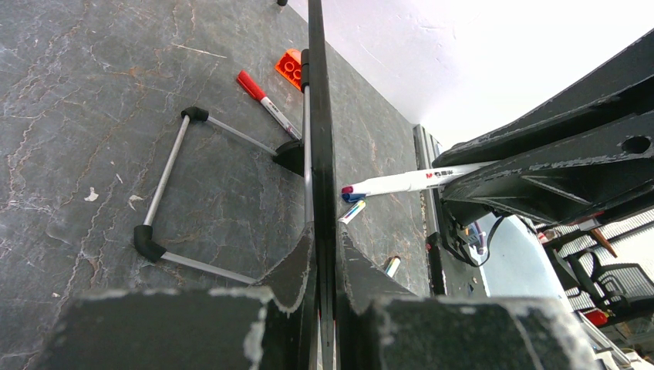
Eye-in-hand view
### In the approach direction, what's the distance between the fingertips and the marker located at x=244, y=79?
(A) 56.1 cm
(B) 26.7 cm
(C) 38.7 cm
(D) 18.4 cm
(B) 26.7 cm

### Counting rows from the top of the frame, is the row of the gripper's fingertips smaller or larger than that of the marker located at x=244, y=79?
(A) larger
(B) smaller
(A) larger

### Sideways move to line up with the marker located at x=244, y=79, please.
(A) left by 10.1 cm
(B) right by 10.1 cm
(A) left by 10.1 cm

